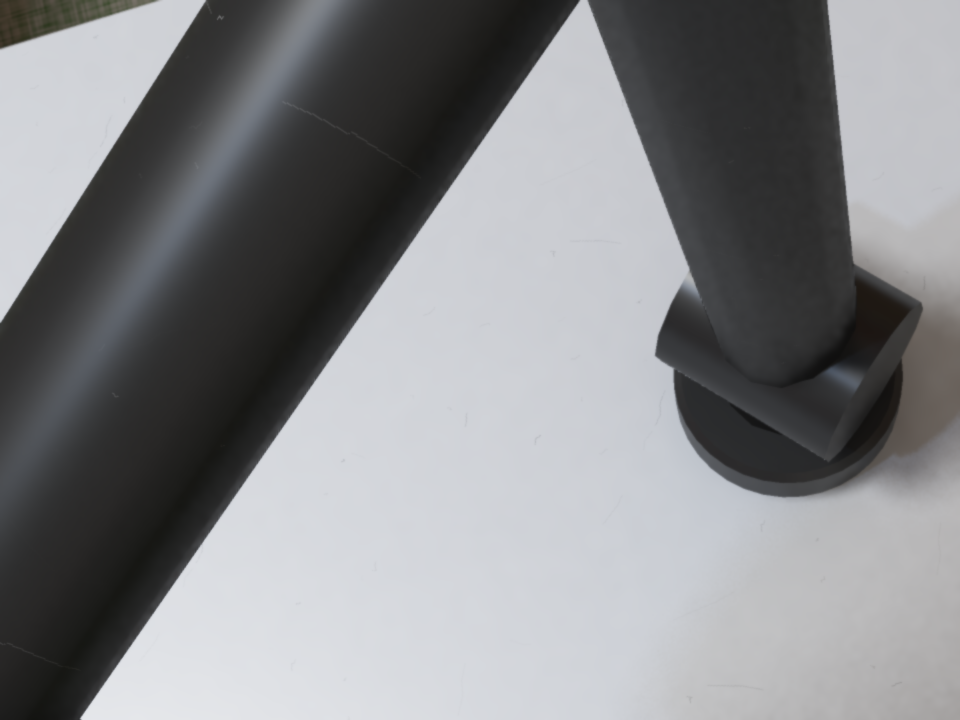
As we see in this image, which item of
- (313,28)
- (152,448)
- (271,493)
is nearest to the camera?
(313,28)

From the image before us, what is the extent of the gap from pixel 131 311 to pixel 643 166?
726 mm

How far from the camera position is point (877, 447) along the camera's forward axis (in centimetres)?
107.6

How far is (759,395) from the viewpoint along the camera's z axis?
0.997m

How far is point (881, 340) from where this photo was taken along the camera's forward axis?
0.974 metres

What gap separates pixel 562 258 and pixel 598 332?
0.046 meters

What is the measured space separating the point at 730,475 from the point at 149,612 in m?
0.609

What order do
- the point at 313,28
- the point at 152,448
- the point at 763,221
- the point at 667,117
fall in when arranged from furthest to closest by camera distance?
the point at 763,221
the point at 667,117
the point at 152,448
the point at 313,28

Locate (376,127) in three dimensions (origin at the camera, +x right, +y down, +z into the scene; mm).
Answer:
(-21, -48, 447)

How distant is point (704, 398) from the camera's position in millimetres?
1081

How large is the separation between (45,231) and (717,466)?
39.6 centimetres

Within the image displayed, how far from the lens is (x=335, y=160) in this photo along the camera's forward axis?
1.470 feet

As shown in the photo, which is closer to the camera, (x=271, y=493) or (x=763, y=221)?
(x=763, y=221)

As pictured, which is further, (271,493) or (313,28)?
(271,493)

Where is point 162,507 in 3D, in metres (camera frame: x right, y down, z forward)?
(-0.070, 0.033, 0.480)

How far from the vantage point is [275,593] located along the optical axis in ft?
3.651

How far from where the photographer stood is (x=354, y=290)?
47.2 cm

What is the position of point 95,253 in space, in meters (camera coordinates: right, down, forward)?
(-0.083, -0.023, 0.466)

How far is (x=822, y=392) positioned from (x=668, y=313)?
8.1 cm

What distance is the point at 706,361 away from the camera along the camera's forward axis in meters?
1.004

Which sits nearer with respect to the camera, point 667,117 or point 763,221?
point 667,117

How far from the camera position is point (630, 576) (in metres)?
1.092

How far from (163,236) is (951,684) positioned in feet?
2.272
